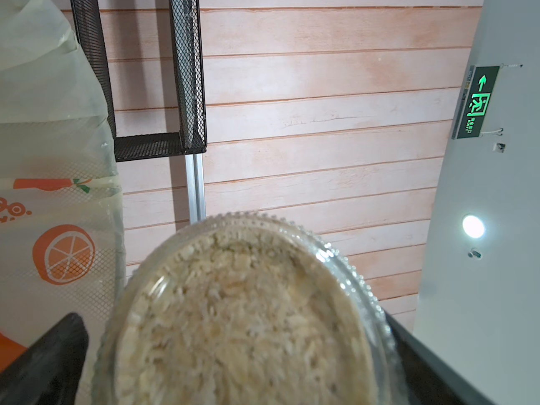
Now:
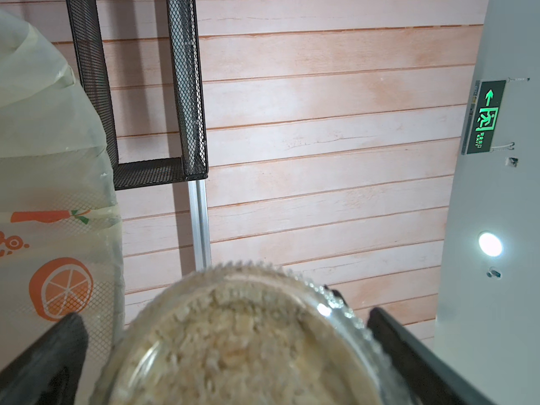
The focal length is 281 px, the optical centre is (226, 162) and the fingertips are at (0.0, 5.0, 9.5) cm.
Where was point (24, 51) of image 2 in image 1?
[29, 11]
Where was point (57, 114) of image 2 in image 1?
[59, 80]
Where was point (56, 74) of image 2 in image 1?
[60, 38]
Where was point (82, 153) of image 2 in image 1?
[83, 122]
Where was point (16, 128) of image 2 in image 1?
[18, 93]
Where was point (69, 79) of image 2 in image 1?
[72, 44]
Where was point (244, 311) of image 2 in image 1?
[242, 252]
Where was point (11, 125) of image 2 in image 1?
[13, 89]
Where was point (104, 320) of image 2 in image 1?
[106, 284]
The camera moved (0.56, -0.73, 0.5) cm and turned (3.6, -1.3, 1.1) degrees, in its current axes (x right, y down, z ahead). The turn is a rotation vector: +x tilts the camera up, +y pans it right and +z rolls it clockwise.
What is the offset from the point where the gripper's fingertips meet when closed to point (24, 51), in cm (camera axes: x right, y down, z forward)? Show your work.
In image 1: (29, 11)
Lens distortion: small
With the camera's turn undone = (29, 11) rotated by (-3.6, 1.3, -1.1) degrees = (42, 39)
Disparity in x = 42 − 24 = 18 px
Pixels from centre = 42 − 226 = -184 px
Depth = (focal length × move right − pixels from centre × move ahead) ÷ disparity = (281 × 0.56 − (-184) × 0.5) ÷ 18 = (157.36 − (-92)) ÷ 18 = 249.36 ÷ 18 = 13.9 cm
Right of the camera ≈ -10.0 cm
Down from the camera ≈ -5.2 cm
Offset = (right, down, depth) − fingertips = (-10.0, -5.2, 13.9) − (0.0, 5.0, 9.5) = (-10.0, -10.2, 4.4) cm
Would the fingertips close on that exact spot? no
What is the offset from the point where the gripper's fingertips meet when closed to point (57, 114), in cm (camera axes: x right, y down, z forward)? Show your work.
In image 1: (59, 80)
Lens distortion: small
With the camera's turn undone = (59, 80) rotated by (-3.6, 1.3, -1.1) degrees = (69, 103)
Disparity in x = 69 − 57 = 12 px
Pixels from centre = 69 − 226 = -157 px
Depth = (focal length × move right − pixels from centre × move ahead) ÷ disparity = (281 × 0.56 − (-157) × 0.5) ÷ 12 = (157.36 − (-78.5)) ÷ 12 = 235.86 ÷ 12 = 19.7 cm
Right of the camera ≈ -11.8 cm
Down from the camera ≈ -3.2 cm
Offset = (right, down, depth) − fingertips = (-11.8, -3.2, 19.7) − (0.0, 5.0, 9.5) = (-11.8, -8.2, 10.2) cm
Would the fingertips close on that exact spot? no
